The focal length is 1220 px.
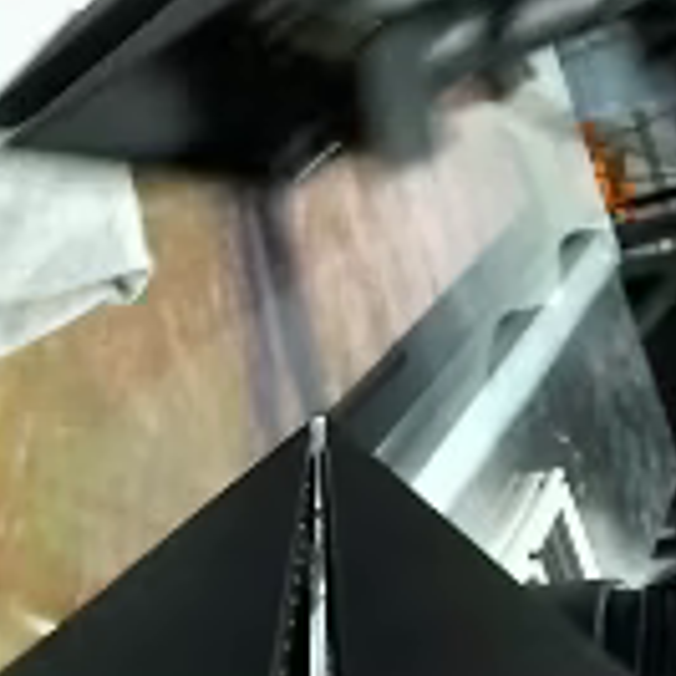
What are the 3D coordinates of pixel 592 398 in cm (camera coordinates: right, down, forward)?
(22.4, 5.4, 108.6)

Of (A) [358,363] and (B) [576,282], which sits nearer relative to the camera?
(A) [358,363]

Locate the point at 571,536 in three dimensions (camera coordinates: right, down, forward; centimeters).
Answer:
(17.6, 14.9, 93.0)

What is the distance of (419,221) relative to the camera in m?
0.853

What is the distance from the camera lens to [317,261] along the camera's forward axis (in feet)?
2.373

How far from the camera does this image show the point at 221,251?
25.04 inches

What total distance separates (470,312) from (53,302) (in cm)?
44.1

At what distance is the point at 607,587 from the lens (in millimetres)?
760

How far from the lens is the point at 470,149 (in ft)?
3.114

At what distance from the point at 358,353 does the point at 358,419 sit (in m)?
0.042

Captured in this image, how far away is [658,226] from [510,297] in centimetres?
109.5

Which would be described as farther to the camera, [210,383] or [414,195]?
[414,195]

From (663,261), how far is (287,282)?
1.208 m

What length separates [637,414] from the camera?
119.2 centimetres

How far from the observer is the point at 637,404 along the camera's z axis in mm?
1200

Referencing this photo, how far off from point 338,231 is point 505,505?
0.852 ft

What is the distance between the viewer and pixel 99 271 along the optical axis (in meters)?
0.539

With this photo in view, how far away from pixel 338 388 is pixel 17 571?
27.9 cm

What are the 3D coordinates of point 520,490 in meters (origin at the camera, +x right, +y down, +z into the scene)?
(0.135, 0.113, 0.912)

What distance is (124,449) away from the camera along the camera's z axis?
0.549 meters

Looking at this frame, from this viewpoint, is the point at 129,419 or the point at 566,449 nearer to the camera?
the point at 129,419
